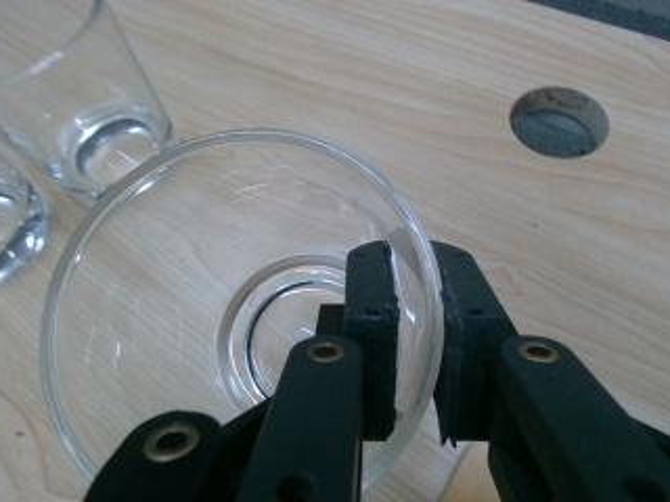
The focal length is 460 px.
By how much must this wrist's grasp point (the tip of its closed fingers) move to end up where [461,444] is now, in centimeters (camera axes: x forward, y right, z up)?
(5.4, 3.0, -6.5)

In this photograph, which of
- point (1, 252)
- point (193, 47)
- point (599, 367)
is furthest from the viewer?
point (193, 47)

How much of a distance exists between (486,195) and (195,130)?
162mm

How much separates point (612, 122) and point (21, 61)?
0.923 feet

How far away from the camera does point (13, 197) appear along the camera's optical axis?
229 millimetres

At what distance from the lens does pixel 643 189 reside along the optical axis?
0.665 feet

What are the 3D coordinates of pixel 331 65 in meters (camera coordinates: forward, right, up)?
(0.269, -0.001, 0.109)

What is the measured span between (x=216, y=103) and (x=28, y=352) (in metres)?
0.157

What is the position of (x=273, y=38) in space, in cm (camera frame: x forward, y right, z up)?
(28.8, -3.8, 13.3)

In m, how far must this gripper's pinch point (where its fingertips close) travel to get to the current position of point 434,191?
0.117

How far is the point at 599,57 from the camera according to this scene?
244 millimetres

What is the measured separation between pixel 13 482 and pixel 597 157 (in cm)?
28.8

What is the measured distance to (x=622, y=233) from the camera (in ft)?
0.637

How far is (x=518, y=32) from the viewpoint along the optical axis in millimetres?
262

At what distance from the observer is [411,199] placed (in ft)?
0.716

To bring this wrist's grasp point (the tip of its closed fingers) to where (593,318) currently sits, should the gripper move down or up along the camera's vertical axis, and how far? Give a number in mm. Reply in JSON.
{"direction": "down", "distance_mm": 21}

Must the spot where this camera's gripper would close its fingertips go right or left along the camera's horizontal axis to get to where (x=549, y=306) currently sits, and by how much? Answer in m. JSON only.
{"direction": "right", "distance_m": 0.073}

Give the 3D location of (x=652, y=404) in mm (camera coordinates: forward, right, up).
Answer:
(161, 119, -58)

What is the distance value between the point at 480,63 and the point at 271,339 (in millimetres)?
195

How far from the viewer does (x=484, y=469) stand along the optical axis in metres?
0.160

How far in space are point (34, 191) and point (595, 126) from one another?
28.7 cm

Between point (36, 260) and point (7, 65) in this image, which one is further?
point (36, 260)

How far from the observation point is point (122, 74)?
0.202m

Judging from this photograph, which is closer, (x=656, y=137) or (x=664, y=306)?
(x=664, y=306)

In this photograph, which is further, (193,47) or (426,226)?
(193,47)

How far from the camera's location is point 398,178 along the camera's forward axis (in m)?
0.225

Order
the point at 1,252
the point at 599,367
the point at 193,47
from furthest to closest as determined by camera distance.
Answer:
the point at 193,47 → the point at 1,252 → the point at 599,367
